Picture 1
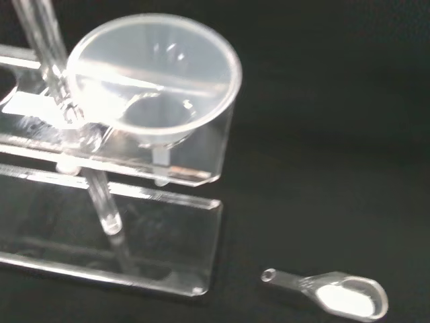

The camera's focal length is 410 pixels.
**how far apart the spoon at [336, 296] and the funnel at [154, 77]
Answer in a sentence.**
In the real scene, the spoon at [336, 296] and the funnel at [154, 77] are separated by 9.7 inches, point to point.

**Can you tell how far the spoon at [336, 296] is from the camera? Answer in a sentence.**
The camera is separated from the spoon at [336, 296] by 14.3 inches.

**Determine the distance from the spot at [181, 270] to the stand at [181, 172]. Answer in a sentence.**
The vector from the spot at [181, 270] to the stand at [181, 172] has a length of 6.8 inches.

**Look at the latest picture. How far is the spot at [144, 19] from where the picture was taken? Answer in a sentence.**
The camera sees the spot at [144, 19] at a depth of 9.8 inches.

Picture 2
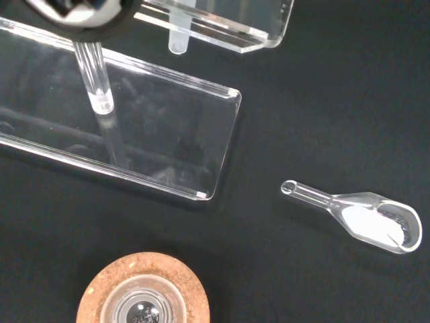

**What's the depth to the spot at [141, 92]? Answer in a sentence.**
The distance between the lens and the spot at [141, 92] is 12.8 inches.

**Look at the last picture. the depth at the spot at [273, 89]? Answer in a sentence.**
Measured from the camera, the spot at [273, 89] is 13.5 inches away.

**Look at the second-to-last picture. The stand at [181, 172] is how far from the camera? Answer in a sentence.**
From the lens, the stand at [181, 172] is about 9.1 inches away.

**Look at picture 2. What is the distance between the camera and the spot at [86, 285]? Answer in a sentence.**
From the look of it, the spot at [86, 285] is 10.7 inches from the camera.

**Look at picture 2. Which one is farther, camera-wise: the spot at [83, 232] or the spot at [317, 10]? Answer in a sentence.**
Of the spot at [83, 232] and the spot at [317, 10], the more distant from the viewpoint is the spot at [317, 10].

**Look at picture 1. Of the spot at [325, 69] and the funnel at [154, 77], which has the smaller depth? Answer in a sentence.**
Between the spot at [325, 69] and the funnel at [154, 77], the one that comes first in depth is the funnel at [154, 77].

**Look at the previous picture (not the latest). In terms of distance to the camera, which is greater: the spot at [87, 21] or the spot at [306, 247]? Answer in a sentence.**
Comparing the spot at [306, 247] and the spot at [87, 21], the more distant object is the spot at [87, 21].

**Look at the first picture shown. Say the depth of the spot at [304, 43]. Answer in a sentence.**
Measured from the camera, the spot at [304, 43] is 22.7 inches away.

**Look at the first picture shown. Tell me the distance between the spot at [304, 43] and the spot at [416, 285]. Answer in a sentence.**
Measured point to point, the spot at [304, 43] and the spot at [416, 285] are 13.7 inches apart.

